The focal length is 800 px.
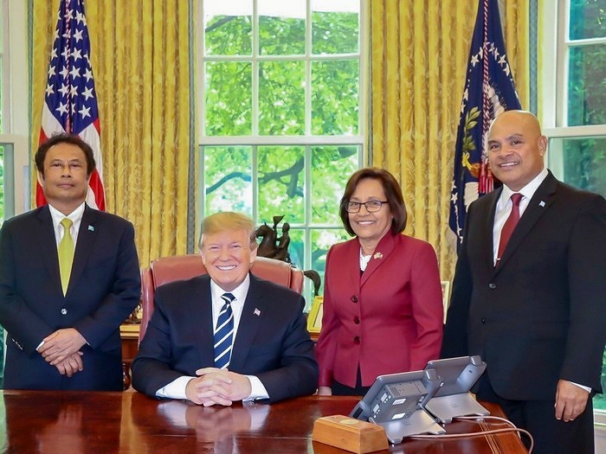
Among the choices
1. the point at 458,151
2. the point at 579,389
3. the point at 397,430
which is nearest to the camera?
the point at 397,430

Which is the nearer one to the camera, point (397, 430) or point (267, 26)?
point (397, 430)

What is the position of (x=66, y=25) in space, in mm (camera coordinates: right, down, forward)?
(-1416, -1207, 4798)

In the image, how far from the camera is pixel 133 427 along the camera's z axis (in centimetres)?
215

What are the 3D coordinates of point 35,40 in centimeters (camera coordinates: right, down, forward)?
(-167, -117, 502)

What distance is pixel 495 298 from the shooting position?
2771mm

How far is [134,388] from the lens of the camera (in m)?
2.65

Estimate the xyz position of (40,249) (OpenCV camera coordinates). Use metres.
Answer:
(-1.03, 0.09, 3.14)

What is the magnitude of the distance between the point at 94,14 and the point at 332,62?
59.7 inches

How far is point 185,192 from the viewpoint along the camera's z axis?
16.4 ft

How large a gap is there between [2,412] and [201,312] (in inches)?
26.8

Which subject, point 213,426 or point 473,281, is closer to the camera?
point 213,426

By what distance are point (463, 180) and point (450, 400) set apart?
7.75ft

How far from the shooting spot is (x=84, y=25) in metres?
4.82

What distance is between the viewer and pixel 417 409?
2133 mm

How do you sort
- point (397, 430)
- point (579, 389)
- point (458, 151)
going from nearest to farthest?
point (397, 430), point (579, 389), point (458, 151)

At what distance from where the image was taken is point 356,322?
291 centimetres

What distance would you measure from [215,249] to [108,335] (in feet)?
2.44

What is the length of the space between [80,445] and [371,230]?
4.39 ft

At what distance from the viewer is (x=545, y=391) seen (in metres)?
2.69

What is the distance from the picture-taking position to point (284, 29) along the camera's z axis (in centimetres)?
519

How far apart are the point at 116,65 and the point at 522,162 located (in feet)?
9.98

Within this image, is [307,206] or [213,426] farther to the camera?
[307,206]
